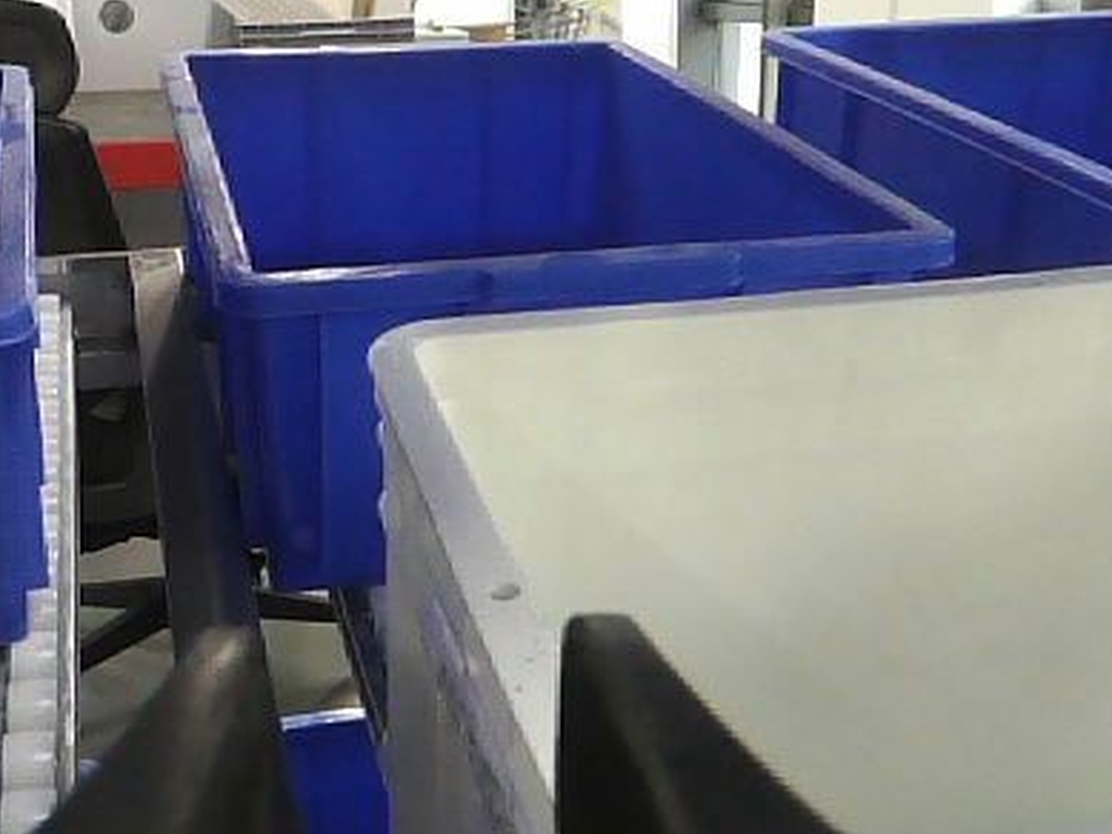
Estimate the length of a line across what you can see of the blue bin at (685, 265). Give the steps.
Physical span ≈ 34.1 cm
Edge pixels: (216, 327), (944, 231)
Apparent span = √((944 - 216)² + (327 - 231)²) = 734 px
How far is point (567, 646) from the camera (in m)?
0.12
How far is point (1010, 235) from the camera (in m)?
0.82
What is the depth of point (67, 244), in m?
1.67
